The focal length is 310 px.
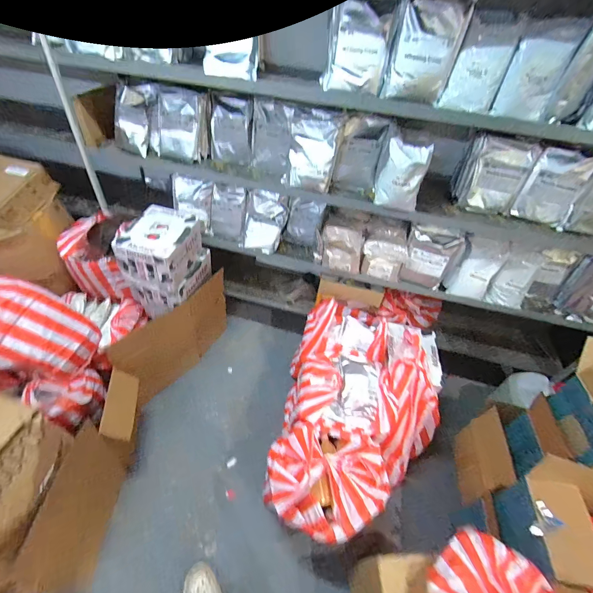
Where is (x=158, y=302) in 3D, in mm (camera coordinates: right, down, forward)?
(-640, 26, 1382)

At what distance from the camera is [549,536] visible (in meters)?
0.955

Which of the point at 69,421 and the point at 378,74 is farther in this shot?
the point at 69,421

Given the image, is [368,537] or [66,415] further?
[368,537]

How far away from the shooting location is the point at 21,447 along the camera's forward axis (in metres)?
0.766

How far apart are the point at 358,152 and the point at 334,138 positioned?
0.446ft

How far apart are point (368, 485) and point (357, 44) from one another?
1.482 meters

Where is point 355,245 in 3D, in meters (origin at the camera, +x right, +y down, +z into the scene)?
(0.247, -0.220, 1.305)

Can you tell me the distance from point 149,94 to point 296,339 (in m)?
1.375

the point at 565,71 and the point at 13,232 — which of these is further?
the point at 13,232

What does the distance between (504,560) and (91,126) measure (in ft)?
6.973

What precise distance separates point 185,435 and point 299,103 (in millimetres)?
1519

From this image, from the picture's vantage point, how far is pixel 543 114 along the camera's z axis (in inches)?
37.04

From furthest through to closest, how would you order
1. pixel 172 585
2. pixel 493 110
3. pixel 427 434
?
pixel 427 434
pixel 172 585
pixel 493 110

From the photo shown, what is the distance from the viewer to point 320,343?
4.866 ft

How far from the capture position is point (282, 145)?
1.259 m

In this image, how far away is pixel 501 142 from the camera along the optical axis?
3.712 feet

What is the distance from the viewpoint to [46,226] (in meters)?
1.305

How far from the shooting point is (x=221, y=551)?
1.200 metres

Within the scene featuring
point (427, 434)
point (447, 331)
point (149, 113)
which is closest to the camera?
point (149, 113)

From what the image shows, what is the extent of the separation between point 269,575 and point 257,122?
1.753 meters

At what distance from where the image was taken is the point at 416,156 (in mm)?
1048

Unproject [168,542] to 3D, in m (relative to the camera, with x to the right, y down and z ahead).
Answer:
(-0.496, 0.940, 1.202)
